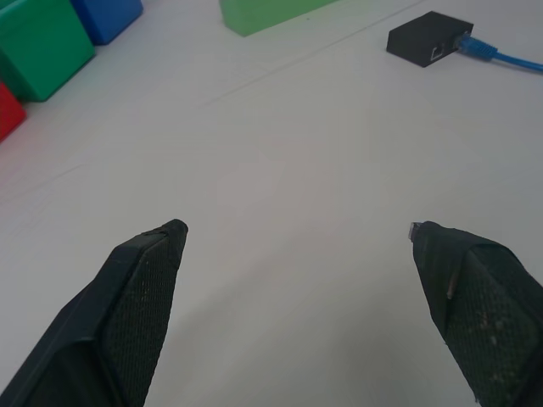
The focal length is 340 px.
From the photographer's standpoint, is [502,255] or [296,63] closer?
[502,255]

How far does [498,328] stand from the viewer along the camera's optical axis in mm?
62

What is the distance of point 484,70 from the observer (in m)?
0.268

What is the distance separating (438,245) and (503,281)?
22 mm

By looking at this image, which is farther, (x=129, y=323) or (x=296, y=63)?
(x=296, y=63)

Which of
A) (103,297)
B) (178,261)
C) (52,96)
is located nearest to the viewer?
(103,297)

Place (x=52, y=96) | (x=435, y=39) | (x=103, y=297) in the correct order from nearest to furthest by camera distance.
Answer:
(x=103, y=297)
(x=435, y=39)
(x=52, y=96)

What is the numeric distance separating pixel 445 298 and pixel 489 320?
1.5 cm

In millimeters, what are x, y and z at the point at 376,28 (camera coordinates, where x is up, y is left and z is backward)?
(184, -108, -344)

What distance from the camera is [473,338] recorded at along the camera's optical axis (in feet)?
0.228

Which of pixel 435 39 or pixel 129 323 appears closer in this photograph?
pixel 129 323

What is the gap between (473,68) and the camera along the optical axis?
27.3 centimetres

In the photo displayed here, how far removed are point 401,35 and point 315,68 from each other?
7.9 cm

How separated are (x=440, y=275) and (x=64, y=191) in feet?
0.865

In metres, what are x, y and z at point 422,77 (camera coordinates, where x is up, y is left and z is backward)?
(0.106, -0.124, -0.275)

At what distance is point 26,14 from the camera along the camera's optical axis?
328mm

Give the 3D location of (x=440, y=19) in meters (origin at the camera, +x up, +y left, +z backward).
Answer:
(0.165, -0.150, -0.293)

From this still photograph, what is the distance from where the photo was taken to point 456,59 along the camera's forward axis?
0.932 feet

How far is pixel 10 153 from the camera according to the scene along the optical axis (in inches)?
11.87

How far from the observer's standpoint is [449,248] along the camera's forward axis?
7.9 cm

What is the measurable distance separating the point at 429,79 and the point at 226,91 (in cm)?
17.5

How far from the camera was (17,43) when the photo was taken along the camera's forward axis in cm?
32.4
